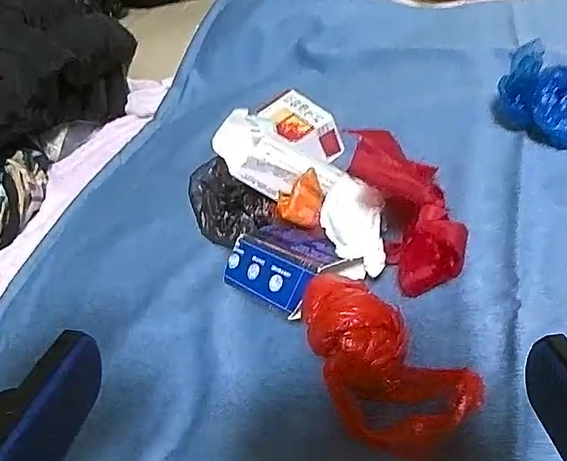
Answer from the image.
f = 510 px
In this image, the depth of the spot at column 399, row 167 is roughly 31.1cm.
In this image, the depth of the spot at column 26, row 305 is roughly 49.9cm.
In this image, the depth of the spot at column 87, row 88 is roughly 77.8cm.
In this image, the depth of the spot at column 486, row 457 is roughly 23.7cm.
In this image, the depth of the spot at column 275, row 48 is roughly 72.0cm.
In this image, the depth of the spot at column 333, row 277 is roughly 32.0cm.
